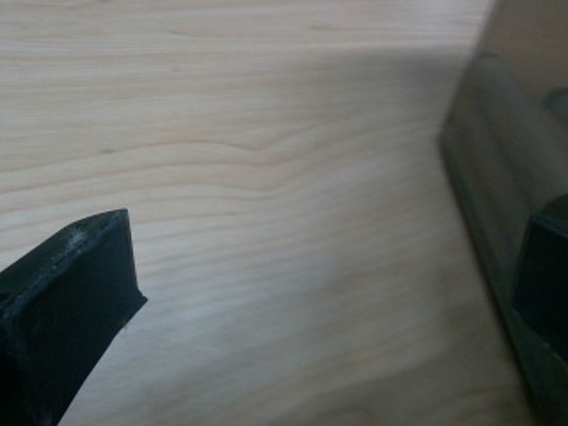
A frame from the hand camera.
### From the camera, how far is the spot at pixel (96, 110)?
approx. 18.5 cm

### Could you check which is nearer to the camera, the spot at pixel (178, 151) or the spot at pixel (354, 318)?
the spot at pixel (354, 318)

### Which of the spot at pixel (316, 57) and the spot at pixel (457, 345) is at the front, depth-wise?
the spot at pixel (457, 345)

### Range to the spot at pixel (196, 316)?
approx. 13.0 cm

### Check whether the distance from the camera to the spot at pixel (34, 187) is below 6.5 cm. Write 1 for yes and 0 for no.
0

